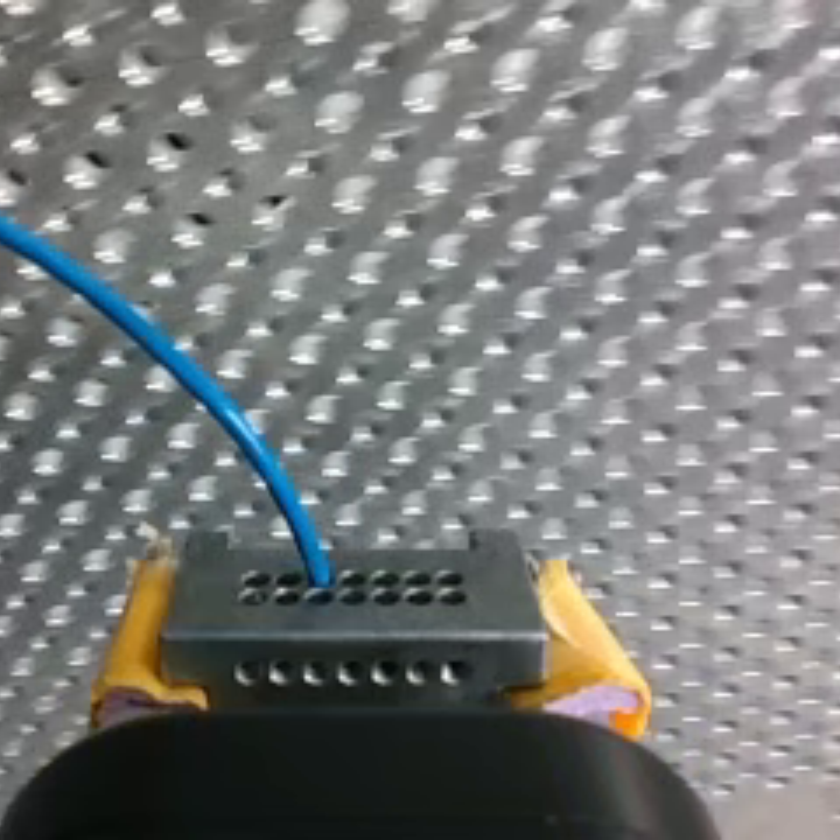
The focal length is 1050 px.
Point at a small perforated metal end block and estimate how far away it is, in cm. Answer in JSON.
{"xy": [418, 635], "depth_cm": 10.9}
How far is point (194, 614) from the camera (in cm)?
11.2
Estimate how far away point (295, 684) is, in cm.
11.1
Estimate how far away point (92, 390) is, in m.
0.289
